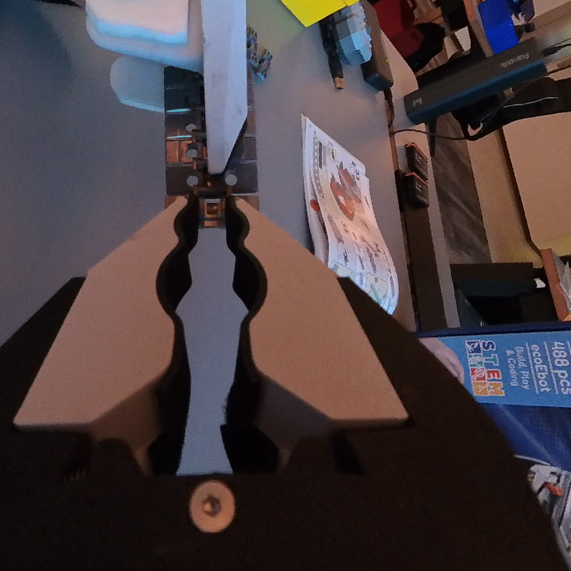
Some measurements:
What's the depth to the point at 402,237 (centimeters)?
53.7 cm
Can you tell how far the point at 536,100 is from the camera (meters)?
2.692 m
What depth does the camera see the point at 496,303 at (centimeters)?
174.7 cm
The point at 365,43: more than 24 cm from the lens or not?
yep
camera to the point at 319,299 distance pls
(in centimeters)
9.2 cm
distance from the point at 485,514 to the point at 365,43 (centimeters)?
50.8 cm
